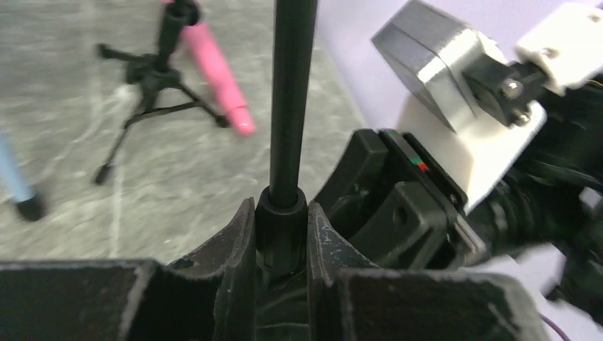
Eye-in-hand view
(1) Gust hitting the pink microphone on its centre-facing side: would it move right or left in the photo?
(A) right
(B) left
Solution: (B)
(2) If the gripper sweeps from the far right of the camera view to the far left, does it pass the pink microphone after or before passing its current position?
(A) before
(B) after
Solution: (B)
